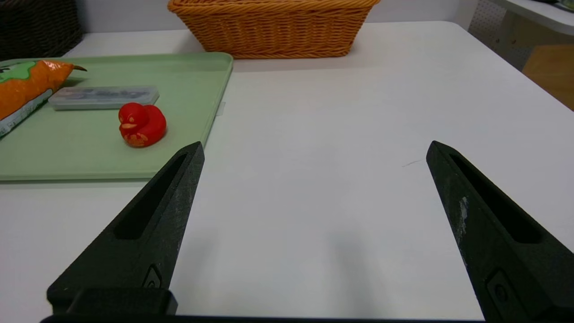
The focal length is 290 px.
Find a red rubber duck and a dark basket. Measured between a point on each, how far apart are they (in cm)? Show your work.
Red rubber duck: at (142, 119), depth: about 28.0 cm
Dark basket: at (41, 28), depth: about 44.6 cm
Gap across the image: about 29.4 cm
Depth gap = 44.6 - 28.0 = 16.6 cm
Total distance = sqrt(gap across the image^2 + depth gap^2) = sqrt(29.4^2 + 16.6^2) = 33.8 cm
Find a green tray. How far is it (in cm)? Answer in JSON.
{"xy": [66, 145], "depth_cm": 30.1}
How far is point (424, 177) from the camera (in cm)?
25.0
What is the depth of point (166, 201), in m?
0.08
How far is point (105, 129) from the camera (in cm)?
32.0
